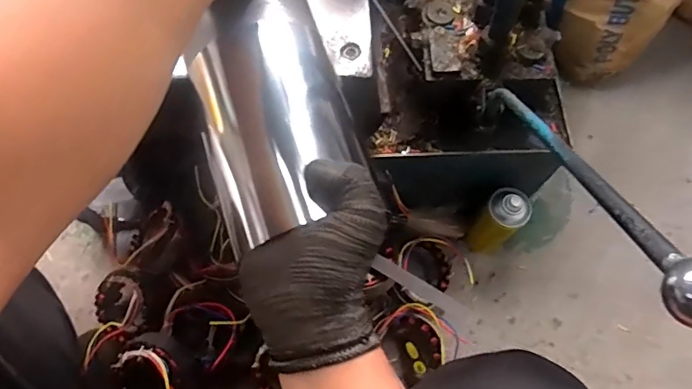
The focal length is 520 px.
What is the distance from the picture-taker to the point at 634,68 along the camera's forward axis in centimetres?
106.6

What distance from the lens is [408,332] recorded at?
836mm

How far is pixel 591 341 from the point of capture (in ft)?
2.777

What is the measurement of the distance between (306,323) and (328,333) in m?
0.014

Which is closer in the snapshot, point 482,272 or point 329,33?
point 329,33

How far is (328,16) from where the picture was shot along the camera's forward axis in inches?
21.09

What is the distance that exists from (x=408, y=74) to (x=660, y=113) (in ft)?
2.153

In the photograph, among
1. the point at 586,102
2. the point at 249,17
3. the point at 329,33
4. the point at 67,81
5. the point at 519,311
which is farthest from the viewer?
the point at 586,102

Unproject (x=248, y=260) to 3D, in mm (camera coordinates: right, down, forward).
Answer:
(-64, 44, 342)

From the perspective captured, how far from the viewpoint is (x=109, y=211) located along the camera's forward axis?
30.62 inches

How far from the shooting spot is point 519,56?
24.80 inches

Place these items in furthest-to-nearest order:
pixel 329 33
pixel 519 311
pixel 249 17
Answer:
pixel 519 311
pixel 329 33
pixel 249 17

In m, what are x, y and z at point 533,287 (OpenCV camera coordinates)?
(0.324, 0.161, 0.894)

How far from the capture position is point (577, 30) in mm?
930

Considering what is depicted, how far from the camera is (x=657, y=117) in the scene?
1050 millimetres

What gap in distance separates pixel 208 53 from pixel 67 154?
0.191 metres

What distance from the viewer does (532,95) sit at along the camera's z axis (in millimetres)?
638

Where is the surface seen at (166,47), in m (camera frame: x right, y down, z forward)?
(-0.100, -0.082, 0.290)

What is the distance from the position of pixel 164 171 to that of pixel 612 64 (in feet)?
2.767

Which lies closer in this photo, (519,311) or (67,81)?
(67,81)

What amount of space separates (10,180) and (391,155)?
1.707ft

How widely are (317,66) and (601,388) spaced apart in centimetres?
69.9
